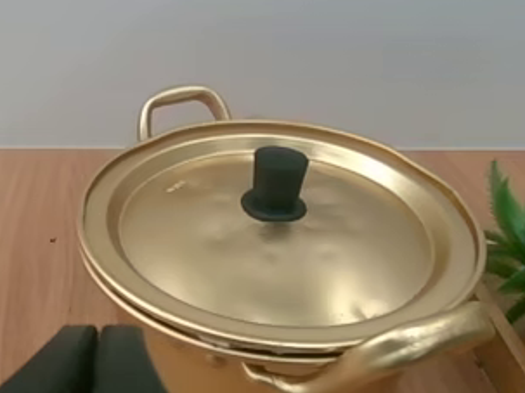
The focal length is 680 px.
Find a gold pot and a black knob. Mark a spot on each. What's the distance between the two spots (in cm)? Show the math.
Gold pot: pixel (285, 295), depth ≈ 24.6 cm
Black knob: pixel (274, 184), depth ≈ 27.4 cm
Offset in the image plane ≈ 4.0 cm
Depth offset = 27.4 - 24.6 = 2.8 cm
Distance = √(offset in the image plane² + depth offset²) = √(4.0² + 2.8²) = 4.9 cm
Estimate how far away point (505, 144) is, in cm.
51.1
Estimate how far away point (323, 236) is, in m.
0.271
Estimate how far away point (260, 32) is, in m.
0.456
